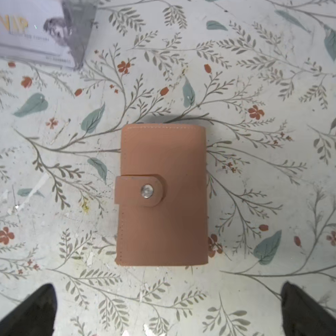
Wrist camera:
| the strap seen at (138, 190) depth from viewpoint (inches) | 6.9 |
| jaw tip to the card holder seen at (162, 194) distance (inches) | 3.4 |
| left/right shift for the strap seen at (138, 190) (inches; positive means left) | 0.9 |
